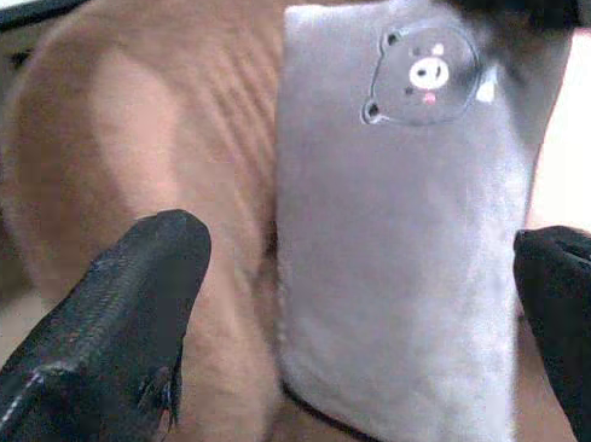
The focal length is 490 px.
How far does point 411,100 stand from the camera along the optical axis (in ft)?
1.319

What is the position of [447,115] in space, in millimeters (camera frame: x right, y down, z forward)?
(121, -84, 383)

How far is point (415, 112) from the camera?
399mm

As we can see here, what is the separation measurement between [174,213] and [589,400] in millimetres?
79

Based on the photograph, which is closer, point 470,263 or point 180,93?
point 470,263

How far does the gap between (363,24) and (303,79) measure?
0.254 ft

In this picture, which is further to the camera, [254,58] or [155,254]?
[254,58]

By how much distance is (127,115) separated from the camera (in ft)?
1.536

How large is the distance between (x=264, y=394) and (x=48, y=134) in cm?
29.5

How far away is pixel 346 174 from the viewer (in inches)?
17.58

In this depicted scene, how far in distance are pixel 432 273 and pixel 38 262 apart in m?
0.307

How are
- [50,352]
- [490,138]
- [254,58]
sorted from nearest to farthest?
[50,352], [490,138], [254,58]

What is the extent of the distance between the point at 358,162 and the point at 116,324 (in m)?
0.384

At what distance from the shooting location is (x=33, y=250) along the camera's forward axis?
0.387 m

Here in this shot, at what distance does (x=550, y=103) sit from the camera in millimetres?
368

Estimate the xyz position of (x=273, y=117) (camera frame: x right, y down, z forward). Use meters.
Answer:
(-0.028, -0.136, 0.649)

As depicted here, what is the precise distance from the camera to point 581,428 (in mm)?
75

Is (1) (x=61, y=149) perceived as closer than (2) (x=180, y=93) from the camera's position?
Yes

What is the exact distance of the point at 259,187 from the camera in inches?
25.40

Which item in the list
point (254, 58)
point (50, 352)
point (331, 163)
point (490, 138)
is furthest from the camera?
point (254, 58)

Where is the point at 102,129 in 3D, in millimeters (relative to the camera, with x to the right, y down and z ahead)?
(-169, -80, 437)

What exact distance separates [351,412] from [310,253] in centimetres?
15.8

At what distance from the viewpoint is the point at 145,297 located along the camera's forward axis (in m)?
0.073
